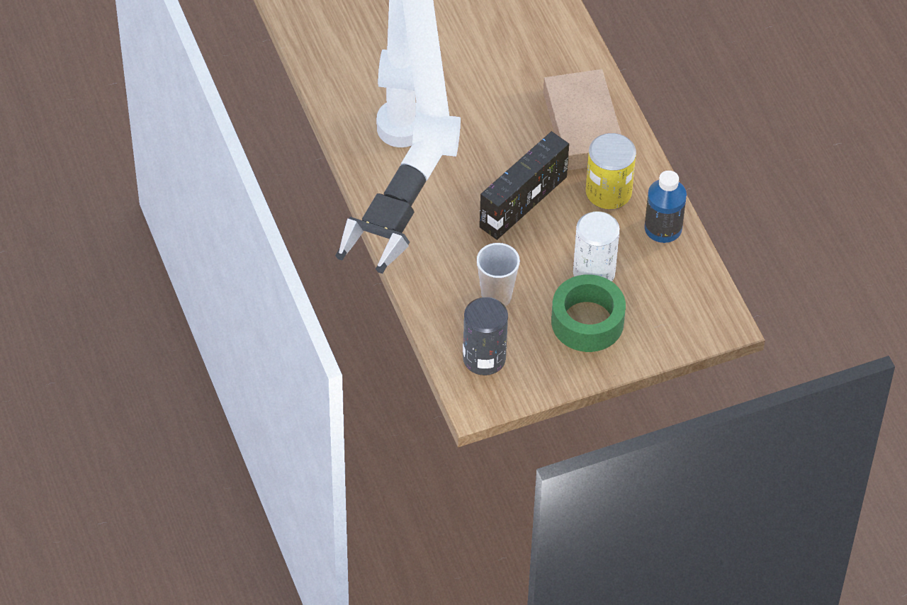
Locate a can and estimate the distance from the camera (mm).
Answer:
[596, 245], 4615 mm

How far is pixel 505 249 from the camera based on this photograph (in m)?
4.647

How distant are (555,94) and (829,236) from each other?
0.928 metres

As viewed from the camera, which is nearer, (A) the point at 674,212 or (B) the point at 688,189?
(A) the point at 674,212

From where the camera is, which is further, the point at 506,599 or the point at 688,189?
the point at 688,189

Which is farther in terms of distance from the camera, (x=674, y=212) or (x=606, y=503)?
(x=674, y=212)

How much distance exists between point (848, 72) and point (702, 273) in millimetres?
1238

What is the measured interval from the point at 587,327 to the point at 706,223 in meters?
1.067

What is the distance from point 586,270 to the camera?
184.00 inches

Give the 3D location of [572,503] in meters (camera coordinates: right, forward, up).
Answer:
(0.164, 4.154, -0.276)

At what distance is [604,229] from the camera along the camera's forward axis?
4.629 meters

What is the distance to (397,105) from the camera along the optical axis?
15.767 feet

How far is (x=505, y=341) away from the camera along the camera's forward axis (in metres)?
4.575

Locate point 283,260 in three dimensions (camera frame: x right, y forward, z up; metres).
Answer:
(-0.248, 4.392, 0.061)

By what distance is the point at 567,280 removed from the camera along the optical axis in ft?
15.300

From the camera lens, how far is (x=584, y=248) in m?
4.633

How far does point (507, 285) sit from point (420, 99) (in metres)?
0.331

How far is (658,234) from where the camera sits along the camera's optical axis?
4.751m
